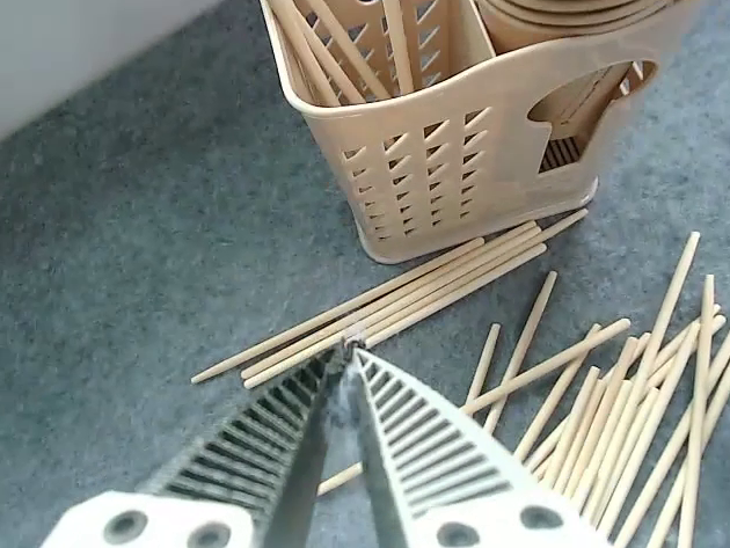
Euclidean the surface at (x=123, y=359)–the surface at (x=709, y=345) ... 33cm
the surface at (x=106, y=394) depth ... 33cm
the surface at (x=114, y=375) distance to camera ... 33cm
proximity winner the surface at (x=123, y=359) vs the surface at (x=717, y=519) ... the surface at (x=717, y=519)
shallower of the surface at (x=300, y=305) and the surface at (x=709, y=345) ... the surface at (x=709, y=345)
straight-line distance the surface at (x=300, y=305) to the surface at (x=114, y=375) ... 13cm
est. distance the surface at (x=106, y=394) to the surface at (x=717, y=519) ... 34cm
